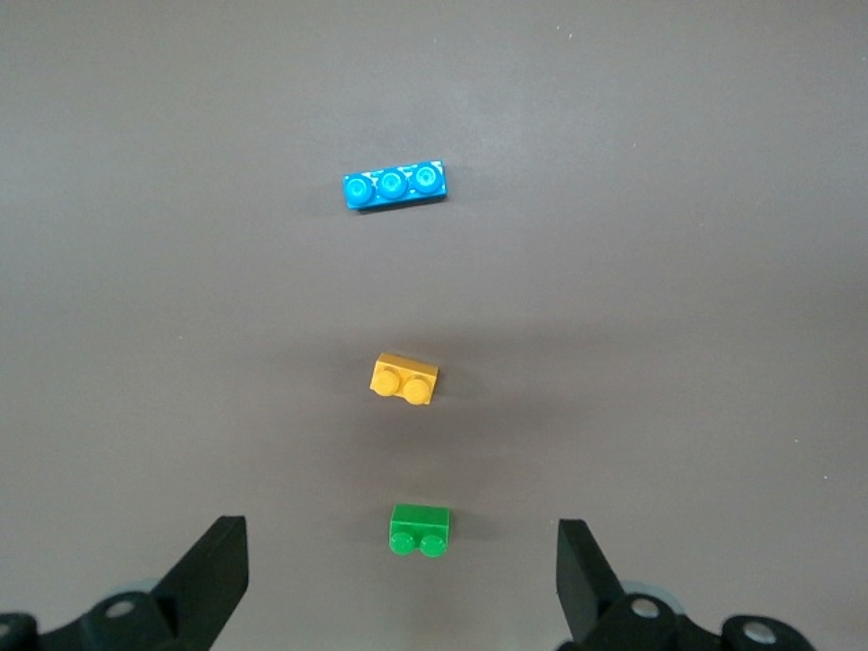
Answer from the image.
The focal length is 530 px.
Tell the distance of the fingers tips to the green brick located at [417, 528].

about 42.2 centimeters

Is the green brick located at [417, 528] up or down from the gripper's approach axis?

down

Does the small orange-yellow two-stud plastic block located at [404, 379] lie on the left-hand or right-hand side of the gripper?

left

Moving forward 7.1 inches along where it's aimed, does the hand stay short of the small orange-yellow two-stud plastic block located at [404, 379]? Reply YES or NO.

YES

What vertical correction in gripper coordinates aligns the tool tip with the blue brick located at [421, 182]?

up by 16.9 centimeters

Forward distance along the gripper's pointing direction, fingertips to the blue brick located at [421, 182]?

about 32.6 centimeters

